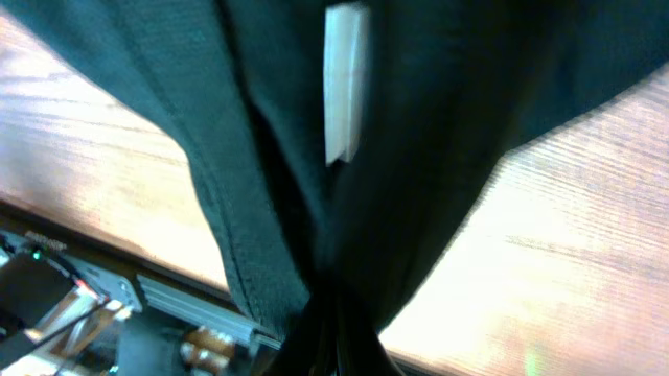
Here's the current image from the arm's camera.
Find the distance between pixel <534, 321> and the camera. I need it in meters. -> approx. 0.223 meters
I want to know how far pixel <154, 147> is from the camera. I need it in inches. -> approx. 9.3 inches
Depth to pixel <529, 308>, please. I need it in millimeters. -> approx. 217 millimeters
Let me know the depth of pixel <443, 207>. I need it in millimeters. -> approx. 161 millimeters
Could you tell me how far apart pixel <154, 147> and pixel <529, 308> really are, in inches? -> approx. 10.8 inches
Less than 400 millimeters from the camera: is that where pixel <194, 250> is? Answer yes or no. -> yes
